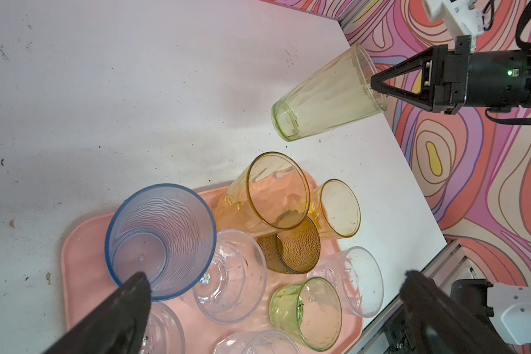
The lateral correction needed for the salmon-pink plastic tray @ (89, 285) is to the left.
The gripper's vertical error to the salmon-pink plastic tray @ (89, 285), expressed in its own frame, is 17 cm down.
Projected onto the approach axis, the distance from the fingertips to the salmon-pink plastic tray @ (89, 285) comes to 12 cm.
